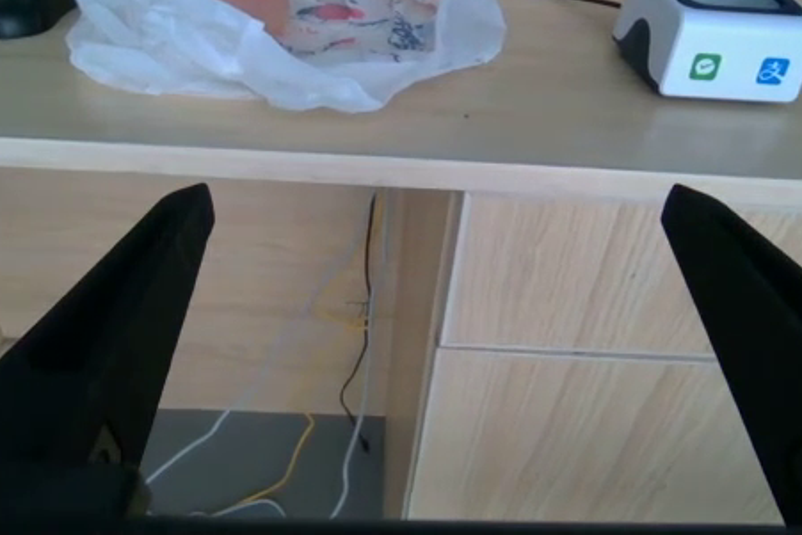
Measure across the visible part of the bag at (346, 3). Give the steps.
Physical size ≈ 30.1 cm
Endpoints: (79, 3), (497, 3)
Size in pixels = 497 - 79 = 418 px
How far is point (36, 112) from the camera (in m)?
0.338
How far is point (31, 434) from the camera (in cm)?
6.9
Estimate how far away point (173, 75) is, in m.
0.349
